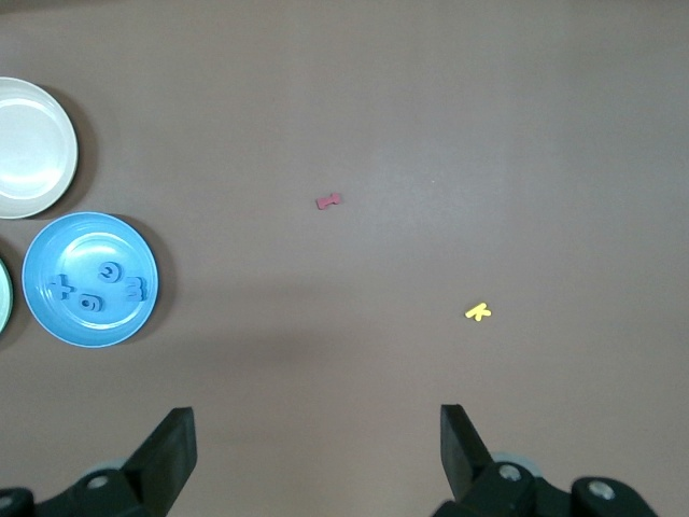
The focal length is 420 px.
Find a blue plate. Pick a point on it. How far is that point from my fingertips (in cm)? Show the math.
Where the fingertips would meet: pixel (319, 412), depth ≈ 16.4 cm
Blue plate: pixel (89, 275), depth ≈ 61.2 cm
Forward = object depth - fingertip depth = 61.2 - 16.4 = 44.8 cm
Right of the fingertips ≈ -37.0 cm
Down from the fingertips ≈ -3.8 cm
Straight-line distance = √(forward² + right² + down²) = √(44.8² + (-37.0)² + (-3.8)²) = 58.2 cm
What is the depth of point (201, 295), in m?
0.62
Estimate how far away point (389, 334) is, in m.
0.62
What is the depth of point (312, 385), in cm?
63.1
